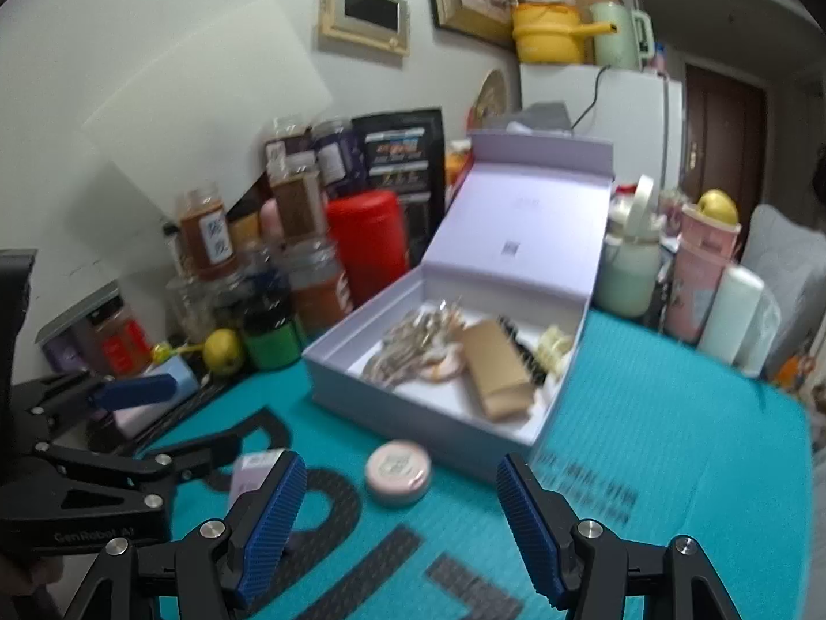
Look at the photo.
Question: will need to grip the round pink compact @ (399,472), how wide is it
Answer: 5.1 cm.

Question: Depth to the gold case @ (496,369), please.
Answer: 29.9 cm.

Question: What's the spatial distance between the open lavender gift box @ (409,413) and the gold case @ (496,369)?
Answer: 8.6 cm.

